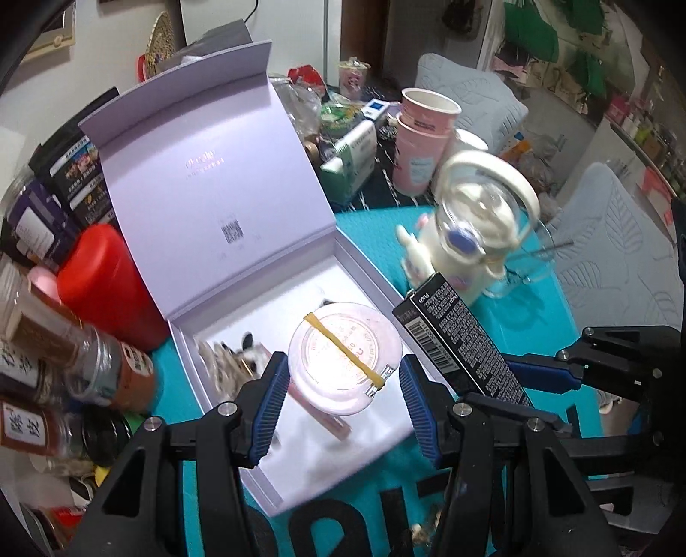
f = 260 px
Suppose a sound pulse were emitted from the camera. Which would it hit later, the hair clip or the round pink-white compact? the hair clip
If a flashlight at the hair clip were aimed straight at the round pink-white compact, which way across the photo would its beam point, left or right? right
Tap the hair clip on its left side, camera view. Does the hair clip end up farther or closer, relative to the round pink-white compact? closer
